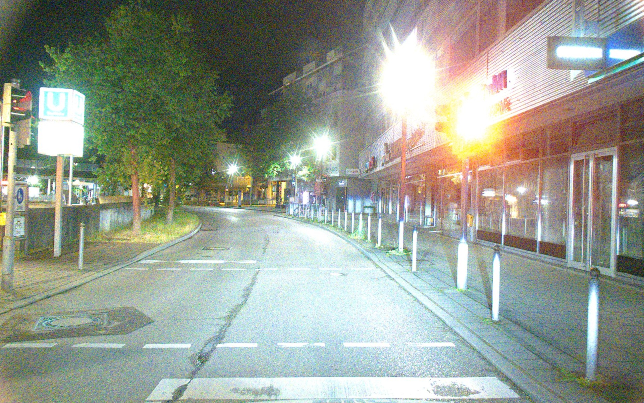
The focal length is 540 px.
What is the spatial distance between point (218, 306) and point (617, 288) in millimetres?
6627

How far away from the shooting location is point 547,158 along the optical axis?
13828 mm

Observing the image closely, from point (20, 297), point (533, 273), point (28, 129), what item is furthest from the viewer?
point (533, 273)

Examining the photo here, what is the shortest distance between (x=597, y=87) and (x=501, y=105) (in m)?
3.88

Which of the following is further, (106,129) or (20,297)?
(106,129)

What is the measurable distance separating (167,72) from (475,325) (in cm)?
1309

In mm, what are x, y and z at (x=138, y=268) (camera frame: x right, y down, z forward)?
(-4142, 1457, 11868)

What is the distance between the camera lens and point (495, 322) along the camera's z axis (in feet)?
21.7

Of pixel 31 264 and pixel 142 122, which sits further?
pixel 142 122

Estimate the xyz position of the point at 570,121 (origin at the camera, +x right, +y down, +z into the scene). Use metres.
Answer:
(5.76, -1.73, 12.82)

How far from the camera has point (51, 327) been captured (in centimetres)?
635

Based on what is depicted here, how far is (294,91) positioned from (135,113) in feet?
120

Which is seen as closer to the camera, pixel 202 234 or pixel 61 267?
pixel 61 267

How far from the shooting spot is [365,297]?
337 inches

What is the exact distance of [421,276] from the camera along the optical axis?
10.7 m

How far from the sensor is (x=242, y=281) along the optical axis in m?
10.0

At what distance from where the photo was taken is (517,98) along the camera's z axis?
1200cm

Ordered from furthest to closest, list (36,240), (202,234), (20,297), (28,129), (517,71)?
(202,234), (36,240), (517,71), (28,129), (20,297)

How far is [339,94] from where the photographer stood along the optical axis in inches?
2019

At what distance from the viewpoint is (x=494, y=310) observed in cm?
737

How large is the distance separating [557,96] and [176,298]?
764 cm

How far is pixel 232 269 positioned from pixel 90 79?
7.79 metres

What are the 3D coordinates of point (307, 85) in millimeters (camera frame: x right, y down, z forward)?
(-2198, -12101, 61223)
